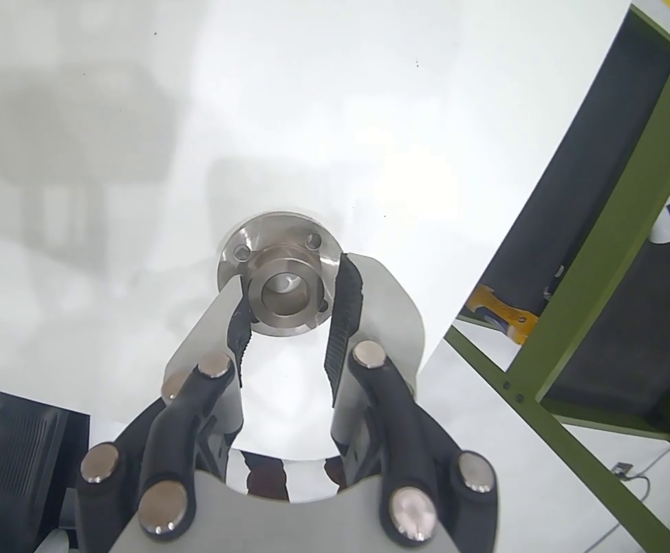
**Please tell me the depth of the round metal flange at pixel x=281, y=243 as seen from the camera.**
approximately 5.2 inches

**Work out how far the spot at pixel x=223, y=432 is from the round metal flange at pixel x=281, y=243.**
approximately 2.9 inches

**How far is the spot at pixel x=391, y=419 from me, looking through this camera?**
approximately 2.9 inches

**How much extra depth does the spot at pixel x=211, y=272 have over the spot at pixel x=223, y=432?**
approximately 2.4 inches

**The spot at pixel x=40, y=395 is less than 12 inches from camera, true?**
yep

**Guess how far the spot at pixel x=379, y=185 is from the lens.**
approximately 5.6 inches

